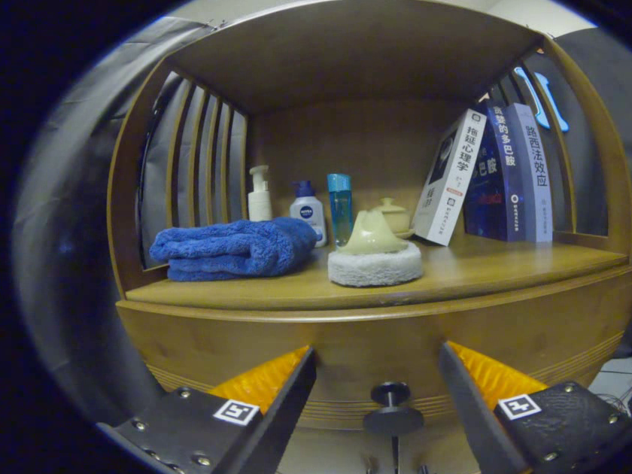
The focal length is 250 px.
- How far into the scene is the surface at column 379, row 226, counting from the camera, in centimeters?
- roughly 18.4 cm
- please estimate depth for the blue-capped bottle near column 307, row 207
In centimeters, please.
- roughly 43.8 cm
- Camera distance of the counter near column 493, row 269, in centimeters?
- roughly 15.3 cm
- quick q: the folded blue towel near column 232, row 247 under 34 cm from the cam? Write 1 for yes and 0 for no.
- 1
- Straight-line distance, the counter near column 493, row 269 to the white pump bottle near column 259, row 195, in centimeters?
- roughly 40.2 cm
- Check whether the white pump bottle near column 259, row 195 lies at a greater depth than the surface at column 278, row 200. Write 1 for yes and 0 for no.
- 0
